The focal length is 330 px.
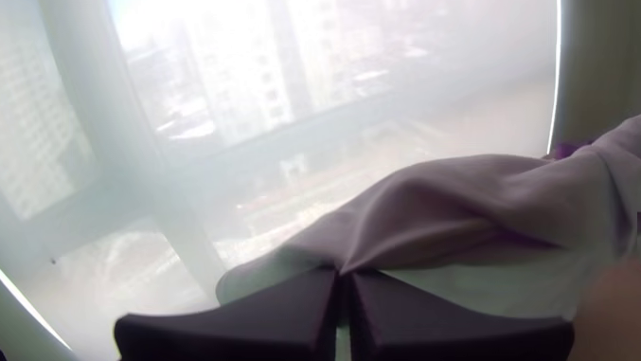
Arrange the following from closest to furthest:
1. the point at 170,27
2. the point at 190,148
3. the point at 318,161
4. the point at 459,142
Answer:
1. the point at 170,27
2. the point at 190,148
3. the point at 318,161
4. the point at 459,142

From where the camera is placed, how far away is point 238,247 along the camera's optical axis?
0.768 meters

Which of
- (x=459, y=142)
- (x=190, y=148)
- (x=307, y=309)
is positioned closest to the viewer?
(x=307, y=309)

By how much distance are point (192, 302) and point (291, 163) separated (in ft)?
1.533

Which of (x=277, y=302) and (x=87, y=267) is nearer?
(x=277, y=302)

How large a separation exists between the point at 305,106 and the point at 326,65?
0.315ft

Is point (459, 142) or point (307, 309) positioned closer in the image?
point (307, 309)

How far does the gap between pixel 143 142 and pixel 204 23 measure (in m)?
0.259

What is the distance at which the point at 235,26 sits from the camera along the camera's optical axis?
55.1 centimetres

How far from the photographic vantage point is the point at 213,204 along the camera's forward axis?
27.43 inches

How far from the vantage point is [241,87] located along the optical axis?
24.00 inches

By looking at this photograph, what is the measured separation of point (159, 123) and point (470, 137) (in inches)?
31.82

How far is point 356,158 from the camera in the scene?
775 mm

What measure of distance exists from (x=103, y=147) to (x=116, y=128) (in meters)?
0.050

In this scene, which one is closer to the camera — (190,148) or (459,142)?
(190,148)

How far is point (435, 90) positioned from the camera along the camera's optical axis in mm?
765

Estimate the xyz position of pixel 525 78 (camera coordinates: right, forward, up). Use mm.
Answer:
(644, 854, 331)

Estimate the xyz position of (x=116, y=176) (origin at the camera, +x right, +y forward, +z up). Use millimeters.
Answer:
(-425, 586, 9)

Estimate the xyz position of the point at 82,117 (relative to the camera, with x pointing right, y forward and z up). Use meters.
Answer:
(-0.470, 0.510, 0.125)

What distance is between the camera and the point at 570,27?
81.7 centimetres

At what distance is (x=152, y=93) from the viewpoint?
0.550 m

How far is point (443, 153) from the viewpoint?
866mm

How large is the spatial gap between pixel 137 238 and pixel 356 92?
59.7 cm
